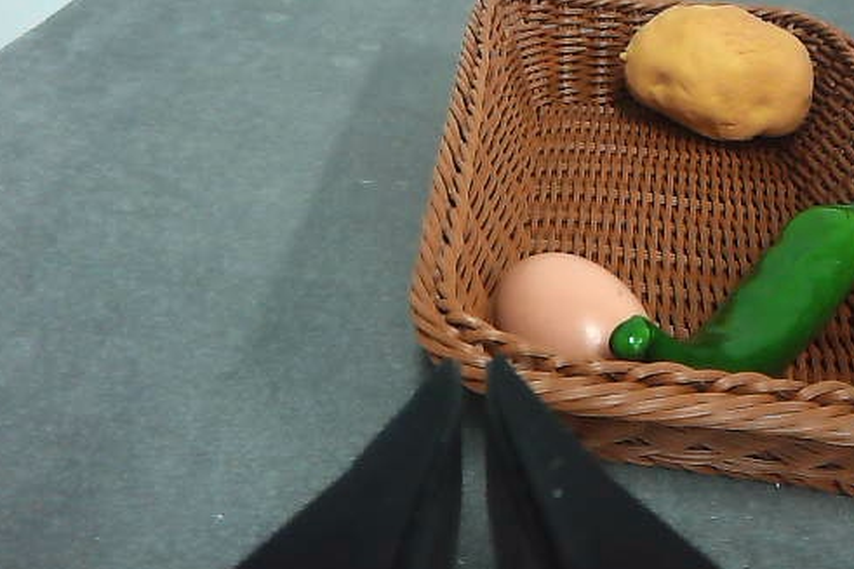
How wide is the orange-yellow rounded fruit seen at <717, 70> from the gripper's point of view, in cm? approximately 6.4 cm
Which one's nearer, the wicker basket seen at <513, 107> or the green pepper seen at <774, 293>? the green pepper
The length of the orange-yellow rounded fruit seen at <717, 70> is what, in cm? approximately 9.2 cm
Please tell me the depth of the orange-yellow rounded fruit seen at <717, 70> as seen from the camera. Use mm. approximately 371 mm
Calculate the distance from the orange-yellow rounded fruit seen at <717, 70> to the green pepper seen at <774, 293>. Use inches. approximately 5.3 in
